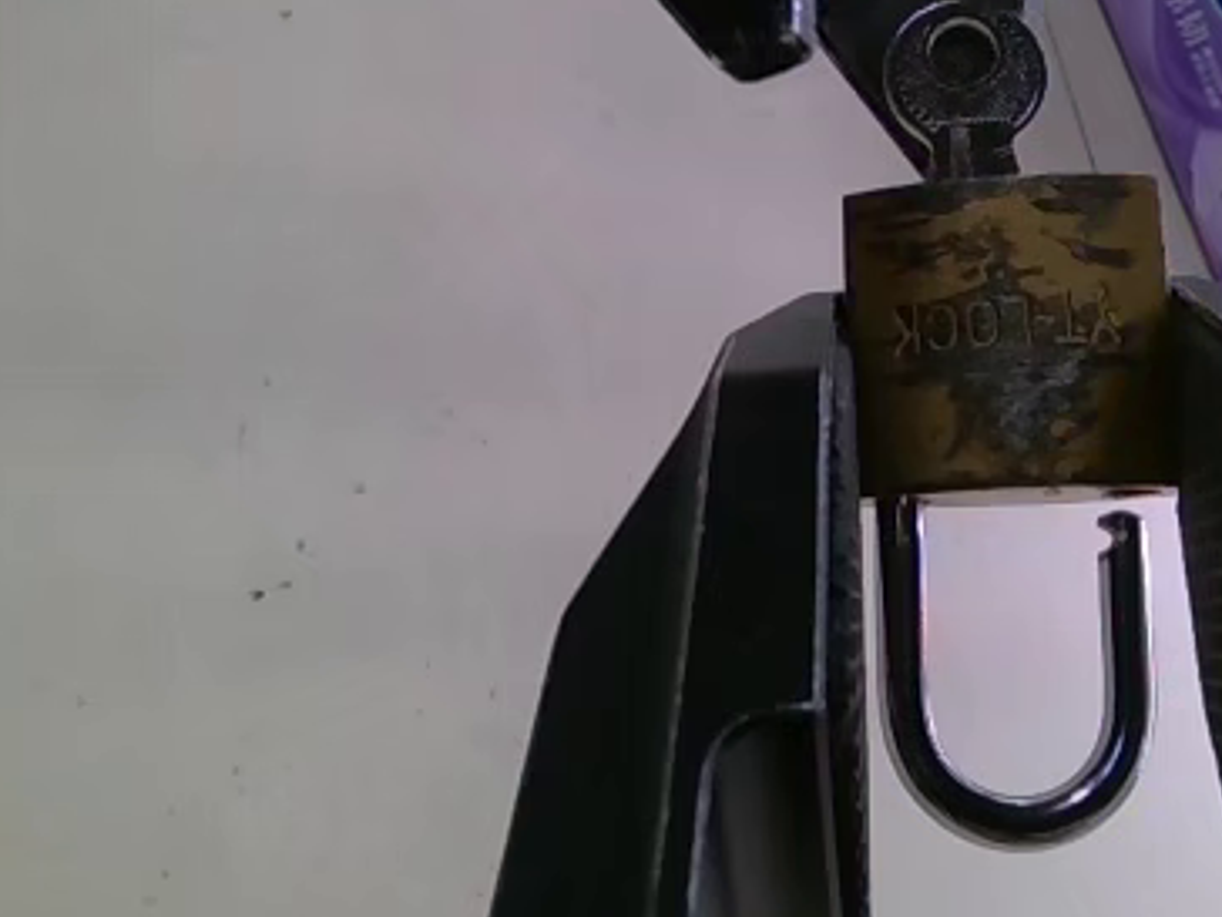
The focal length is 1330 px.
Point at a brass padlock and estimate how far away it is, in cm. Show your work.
Pixel: (1005, 297)
Edge pixels: (999, 180), (1015, 492)
Apparent size = sqrt((1015 - 999)^2 + (492 - 180)^2) = 312 px
Physical size: about 2.3 cm
Depth = focal length * physical size / apparent size = 1330 * 2.3 / 312 = 9.8 cm
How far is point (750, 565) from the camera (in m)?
0.07
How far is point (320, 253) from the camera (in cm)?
19.5
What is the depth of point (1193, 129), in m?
0.36
